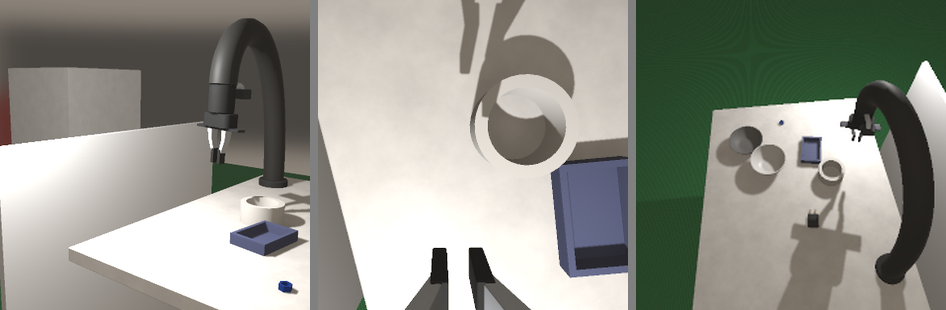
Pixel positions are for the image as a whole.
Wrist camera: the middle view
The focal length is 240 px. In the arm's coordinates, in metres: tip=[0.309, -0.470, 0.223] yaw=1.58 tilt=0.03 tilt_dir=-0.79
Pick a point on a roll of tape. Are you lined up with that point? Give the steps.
Roll of tape: pixel (555, 125)
Where the gripper would land: (451, 197)
Offset right in the image ≈ 0.111 m
Offset up in the image ≈ 0.083 m
Image right, in the arm's axes = (cos(yaw), sin(yaw)) = (cos(1.58), sin(1.58)) = (-0.009, 1.000)
Image up, in the arm's axes = (-sin(yaw), cos(yaw)) = (-1.000, -0.009)
Move = offset right × image right + offset up × image up = 0.111 × (-0.009, 1.000) + 0.083 × (-1.000, -0.009) = (-0.084, 0.110) m
Target = tip + move = (0.309, -0.470) + (-0.084, 0.110) = (0.225, -0.360) m
Distance to move = √((-0.084)² + 0.110²) = 0.138 m
Lined up (within 0.02 m)? 0.138 ≥ 0.02, so no
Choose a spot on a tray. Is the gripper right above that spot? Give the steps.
Tray: pixel (598, 216)
Where the gripper would land: (451, 197)
Offset right in the image ≈ 0.169 m
Offset up in the image ≈ -0.022 m
Image right, in the arm's axes = (cos(yaw), sin(yaw)) = (cos(1.58), sin(1.58)) = (-0.009, 1.000)
Image up, in the arm's axes = (-sin(yaw), cos(yaw)) = (-1.000, -0.009)
Move = offset right × image right + offset up × image up = 0.169 × (-0.009, 1.000) + (-0.022) × (-1.000, -0.009) = (0.020, 0.169) m
Target = tip + move = (0.309, -0.470) + (0.020, 0.169) = (0.329, -0.301) m
Distance to move = √(0.020² + 0.169²) = 0.170 m
Lined up (within 0.02 m)? 0.170 ≥ 0.02, so no
